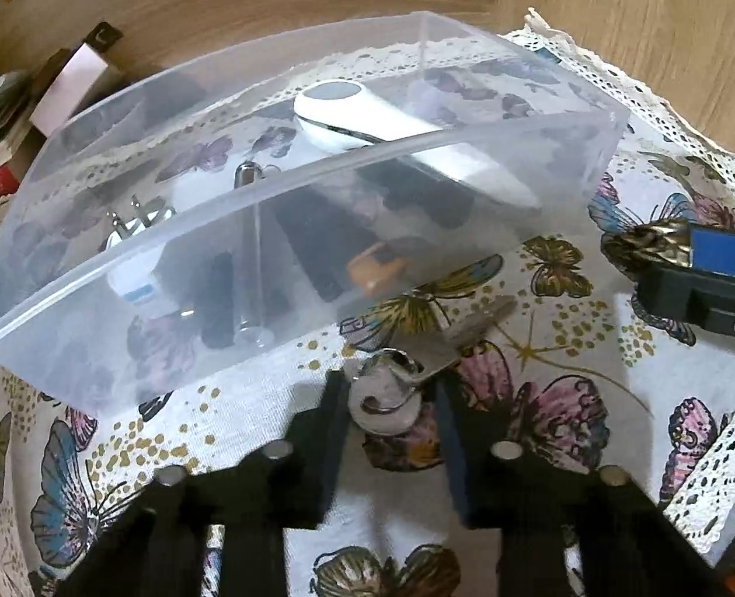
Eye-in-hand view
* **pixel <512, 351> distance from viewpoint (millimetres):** 132
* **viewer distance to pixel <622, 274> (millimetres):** 151
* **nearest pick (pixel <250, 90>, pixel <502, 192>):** pixel <502, 192>
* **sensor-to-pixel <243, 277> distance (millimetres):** 97
